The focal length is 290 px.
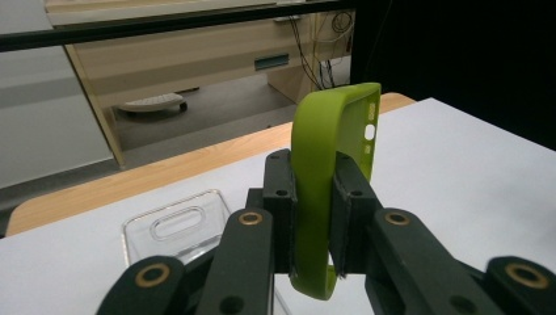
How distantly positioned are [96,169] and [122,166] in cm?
11.5

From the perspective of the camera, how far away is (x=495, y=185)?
0.416 metres

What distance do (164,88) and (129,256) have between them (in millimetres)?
1270

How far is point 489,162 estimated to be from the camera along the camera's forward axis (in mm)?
458

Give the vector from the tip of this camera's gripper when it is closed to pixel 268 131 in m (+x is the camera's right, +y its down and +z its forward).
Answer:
(-0.031, -0.058, 0.462)

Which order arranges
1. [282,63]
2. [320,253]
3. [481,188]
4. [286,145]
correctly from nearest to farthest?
[320,253] → [481,188] → [286,145] → [282,63]

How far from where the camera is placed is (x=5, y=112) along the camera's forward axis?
3.555ft

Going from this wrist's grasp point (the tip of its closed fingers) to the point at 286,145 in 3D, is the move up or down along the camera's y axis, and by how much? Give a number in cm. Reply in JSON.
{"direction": "up", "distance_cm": 3.0}

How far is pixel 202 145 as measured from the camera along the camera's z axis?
1589mm

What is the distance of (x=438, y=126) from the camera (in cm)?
54.4

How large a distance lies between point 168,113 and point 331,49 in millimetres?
1109

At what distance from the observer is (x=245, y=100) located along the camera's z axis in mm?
2004

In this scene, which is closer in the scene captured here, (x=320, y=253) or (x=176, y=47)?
(x=320, y=253)

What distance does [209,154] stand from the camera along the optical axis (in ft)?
1.690

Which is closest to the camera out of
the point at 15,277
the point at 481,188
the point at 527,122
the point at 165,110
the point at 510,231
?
the point at 15,277

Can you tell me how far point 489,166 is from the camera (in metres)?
0.450

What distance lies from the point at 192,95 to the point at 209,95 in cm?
12.6

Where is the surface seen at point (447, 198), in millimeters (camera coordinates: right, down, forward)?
(237, 59, 397)

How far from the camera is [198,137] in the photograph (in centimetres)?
165.3

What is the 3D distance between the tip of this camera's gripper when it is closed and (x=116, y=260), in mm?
308

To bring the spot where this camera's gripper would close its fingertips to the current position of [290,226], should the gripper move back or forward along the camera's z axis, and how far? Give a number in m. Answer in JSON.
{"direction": "back", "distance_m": 0.035}

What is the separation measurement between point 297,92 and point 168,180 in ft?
5.095

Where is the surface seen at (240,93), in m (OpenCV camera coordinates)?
(-0.280, -0.463, 2.090)

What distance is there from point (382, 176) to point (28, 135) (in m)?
1.400

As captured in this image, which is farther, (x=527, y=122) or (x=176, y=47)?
(x=176, y=47)

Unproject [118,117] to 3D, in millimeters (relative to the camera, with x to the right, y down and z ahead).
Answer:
(-1038, -256, 1835)
